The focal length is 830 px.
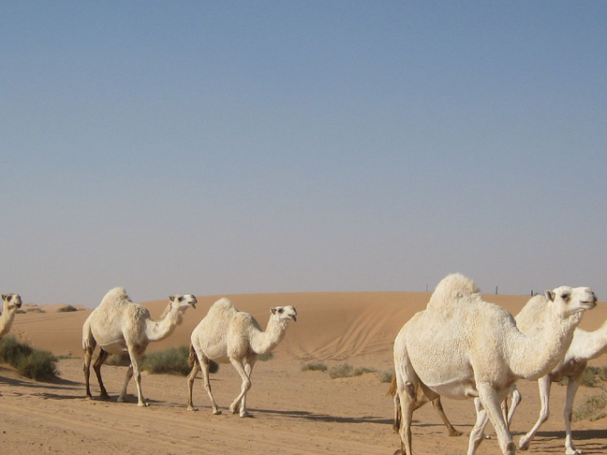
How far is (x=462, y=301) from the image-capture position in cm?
1012

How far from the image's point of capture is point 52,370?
84.4ft

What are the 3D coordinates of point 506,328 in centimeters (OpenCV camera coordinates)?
(230, 115, 947)

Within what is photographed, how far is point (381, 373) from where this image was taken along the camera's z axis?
96.1ft

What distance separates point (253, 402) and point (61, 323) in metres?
36.3

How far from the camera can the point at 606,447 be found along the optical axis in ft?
45.9

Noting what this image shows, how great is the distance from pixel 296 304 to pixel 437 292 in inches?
2297

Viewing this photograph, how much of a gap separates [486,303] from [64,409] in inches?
394

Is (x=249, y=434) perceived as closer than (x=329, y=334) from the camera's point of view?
Yes

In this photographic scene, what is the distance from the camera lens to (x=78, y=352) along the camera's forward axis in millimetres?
44755

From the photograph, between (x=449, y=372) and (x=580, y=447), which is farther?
(x=580, y=447)

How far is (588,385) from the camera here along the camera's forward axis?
2458 cm

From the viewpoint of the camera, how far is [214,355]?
59.5 feet

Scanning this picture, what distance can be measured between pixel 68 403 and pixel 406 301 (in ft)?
161

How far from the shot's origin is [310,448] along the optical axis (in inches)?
498

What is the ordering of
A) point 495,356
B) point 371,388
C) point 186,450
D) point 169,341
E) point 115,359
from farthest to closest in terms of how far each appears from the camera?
point 169,341, point 115,359, point 371,388, point 186,450, point 495,356

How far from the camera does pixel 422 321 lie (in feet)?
33.6

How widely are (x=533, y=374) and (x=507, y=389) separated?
618 millimetres

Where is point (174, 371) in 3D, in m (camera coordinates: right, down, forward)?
(-4.64, 5.21, 29.85)

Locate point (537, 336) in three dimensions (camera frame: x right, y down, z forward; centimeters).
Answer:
(254, 120, 910)

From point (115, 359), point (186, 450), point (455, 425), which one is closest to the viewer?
point (186, 450)

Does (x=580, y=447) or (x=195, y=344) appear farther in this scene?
(x=195, y=344)

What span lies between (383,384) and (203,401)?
7643mm
